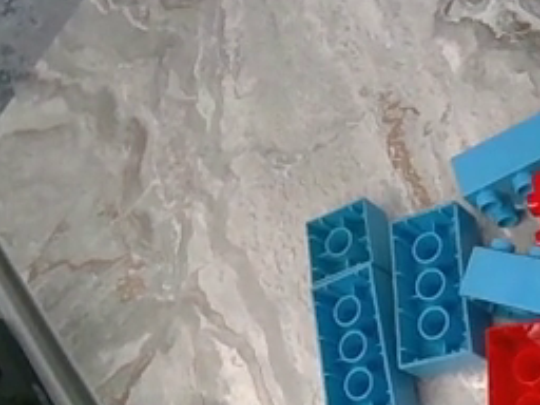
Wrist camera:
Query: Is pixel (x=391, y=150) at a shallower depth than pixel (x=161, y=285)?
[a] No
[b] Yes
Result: b
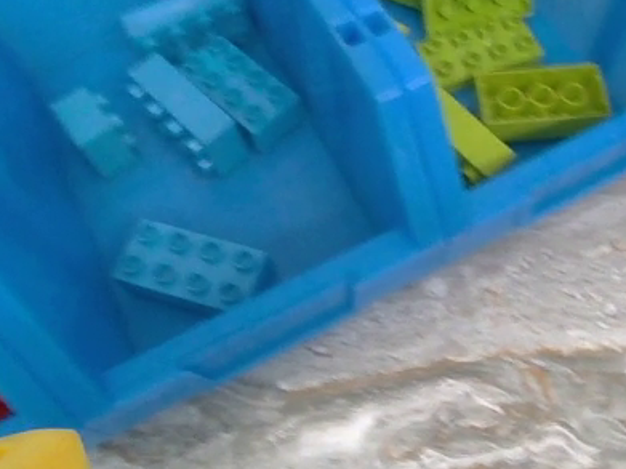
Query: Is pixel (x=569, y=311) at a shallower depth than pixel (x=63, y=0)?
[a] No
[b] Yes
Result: b
